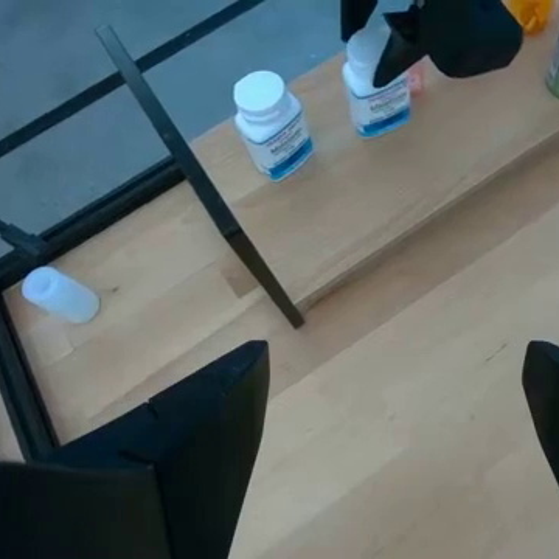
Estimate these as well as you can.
If someone said the white bottle at [50, 288] is to the right of the small whitish medicine bottle at [270, 121] in this photo, would they be wrong?
a) yes
b) no
a
Should I tell a person facing the camera to turn to their right from the small whitish medicine bottle at [270, 121] to find the white bottle at [50, 288]?
a) yes
b) no
a
A scan reads the image's pixels row by row starting from the top. Which does it reach first, the white bottle at [50, 288] or the small whitish medicine bottle at [270, 121]?
a) the small whitish medicine bottle
b) the white bottle
a
A horizontal line sweeps up the photo from the bottom edge. Which of the white bottle at [50, 288] or the small whitish medicine bottle at [270, 121] does it touch first?
a) the white bottle
b) the small whitish medicine bottle
a
